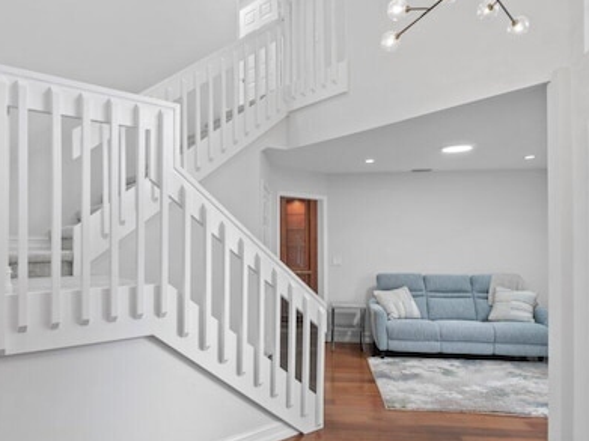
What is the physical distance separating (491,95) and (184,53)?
3372 mm

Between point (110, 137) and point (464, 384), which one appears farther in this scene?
point (464, 384)

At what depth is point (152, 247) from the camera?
394cm

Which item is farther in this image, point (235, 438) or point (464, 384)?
point (464, 384)

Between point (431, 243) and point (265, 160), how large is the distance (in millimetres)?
2818

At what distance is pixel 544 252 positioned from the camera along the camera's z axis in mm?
6440

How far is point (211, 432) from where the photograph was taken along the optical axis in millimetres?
2812

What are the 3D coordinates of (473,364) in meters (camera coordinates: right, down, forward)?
(1.98, 1.61, 5.29)

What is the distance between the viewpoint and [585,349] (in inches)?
105

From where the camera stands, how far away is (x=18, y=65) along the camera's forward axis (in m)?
3.81

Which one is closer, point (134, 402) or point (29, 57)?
point (134, 402)

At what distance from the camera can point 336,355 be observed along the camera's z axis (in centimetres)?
566

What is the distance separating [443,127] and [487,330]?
2689 millimetres

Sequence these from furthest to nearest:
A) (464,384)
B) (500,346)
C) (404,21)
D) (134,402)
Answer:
(500,346) → (464,384) → (404,21) → (134,402)

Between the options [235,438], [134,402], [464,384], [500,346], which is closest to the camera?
[134,402]

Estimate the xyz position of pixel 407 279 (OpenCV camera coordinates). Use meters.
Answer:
(1.50, 0.79, 6.36)

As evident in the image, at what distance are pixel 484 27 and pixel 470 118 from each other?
738mm

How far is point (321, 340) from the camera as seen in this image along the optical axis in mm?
3385

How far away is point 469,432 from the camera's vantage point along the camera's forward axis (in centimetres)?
341

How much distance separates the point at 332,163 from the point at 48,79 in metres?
3.98

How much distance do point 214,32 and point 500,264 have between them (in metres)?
4.73

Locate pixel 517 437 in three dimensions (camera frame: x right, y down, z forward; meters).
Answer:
(1.56, 1.53, 3.36)

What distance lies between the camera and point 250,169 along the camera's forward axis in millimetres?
4705
